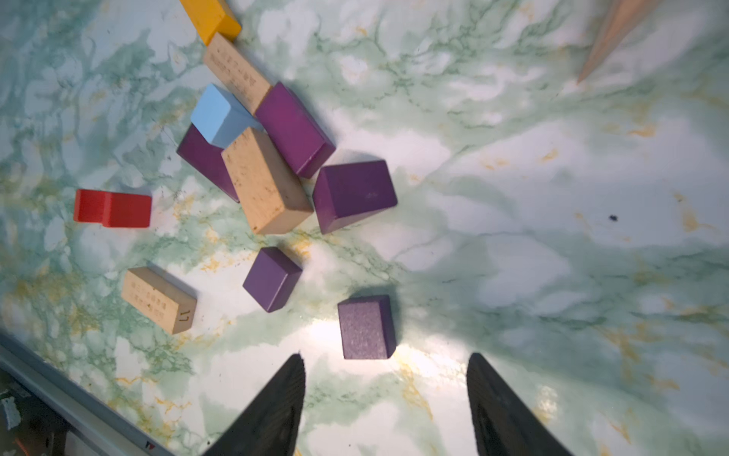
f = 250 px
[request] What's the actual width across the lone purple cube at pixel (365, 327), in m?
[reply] For the lone purple cube at pixel (365, 327), the width is 0.032 metres.
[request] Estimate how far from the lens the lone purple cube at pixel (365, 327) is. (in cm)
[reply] The distance between the lens and the lone purple cube at pixel (365, 327) is 14.6 centimetres.
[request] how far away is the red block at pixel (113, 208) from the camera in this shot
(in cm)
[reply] The red block at pixel (113, 208) appears at a camera distance of 21.2 centimetres.
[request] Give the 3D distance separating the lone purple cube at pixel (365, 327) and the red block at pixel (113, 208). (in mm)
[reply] The 3D distance between the lone purple cube at pixel (365, 327) and the red block at pixel (113, 208) comes to 234 millimetres.
